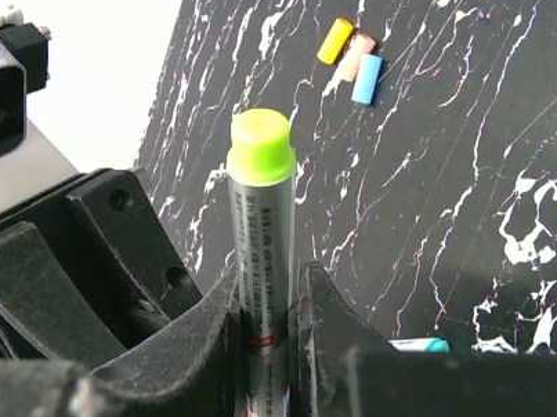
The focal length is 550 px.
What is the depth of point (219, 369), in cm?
7.4
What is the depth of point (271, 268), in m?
0.098
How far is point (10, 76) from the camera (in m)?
0.156
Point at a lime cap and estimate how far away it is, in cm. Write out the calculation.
Location: (261, 158)
Edge pixels: (261, 109), (261, 184)
Apparent span = 184 - 109 = 75 px
Physical span ≈ 1.2 cm
Depth = focal length · physical span / apparent span = 550 · 1.2 / 75 = 8.8 cm
